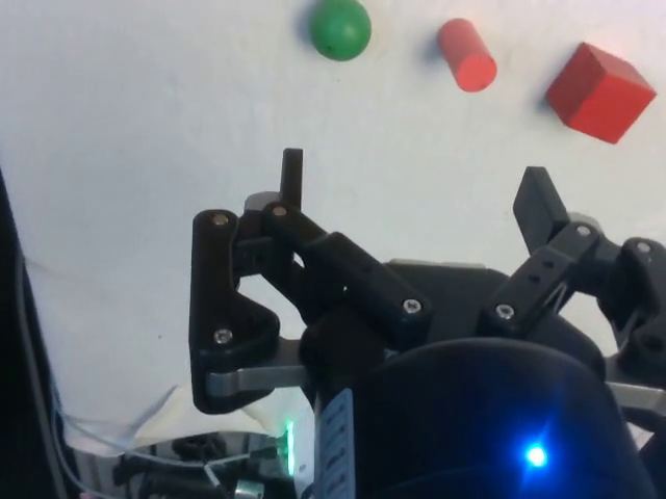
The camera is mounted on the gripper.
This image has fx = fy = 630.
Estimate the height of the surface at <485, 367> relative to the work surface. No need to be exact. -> 392 mm
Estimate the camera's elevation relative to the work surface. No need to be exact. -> 463 mm
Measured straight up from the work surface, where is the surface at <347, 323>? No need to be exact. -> 366 mm
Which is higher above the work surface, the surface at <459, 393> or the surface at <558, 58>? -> The surface at <459, 393>
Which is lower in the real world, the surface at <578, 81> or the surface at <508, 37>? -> The surface at <508, 37>
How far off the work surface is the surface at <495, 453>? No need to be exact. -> 410 mm
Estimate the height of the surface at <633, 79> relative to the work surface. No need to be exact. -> 40 mm
